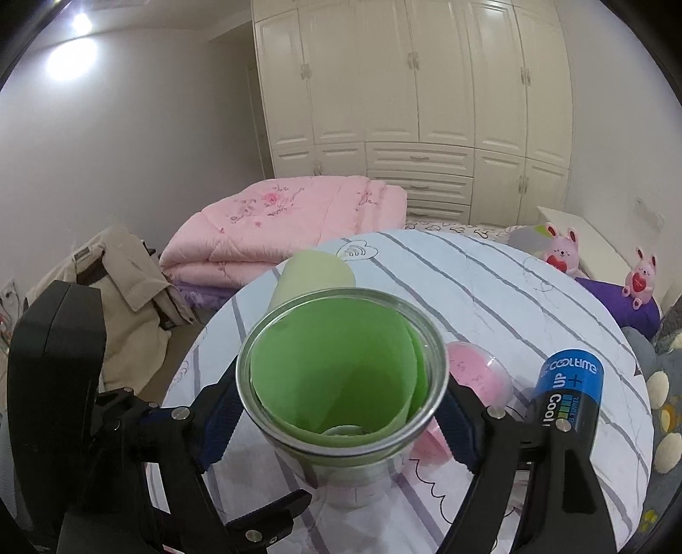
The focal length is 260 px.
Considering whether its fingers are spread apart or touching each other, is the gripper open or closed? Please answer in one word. Open
What depth would a depth sensor at the camera report for the surface at (361, 184)? Report lengths in centimeters. Answer in JSON. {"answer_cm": 133.6}
Looking at this photo, what's the depth of the surface at (255, 145)? Report lengths in centimeters. Answer in JSON. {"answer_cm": 304.7}
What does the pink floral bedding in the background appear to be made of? It appears to be made of soft, padded fabric.
For this image, determine the depth of the beige jacket located at (115, 289). Report lengths in centimeters. Answer in JSON. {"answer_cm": 53.6}
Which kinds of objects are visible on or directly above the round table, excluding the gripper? Cups and a blue-and-black cylindrical can
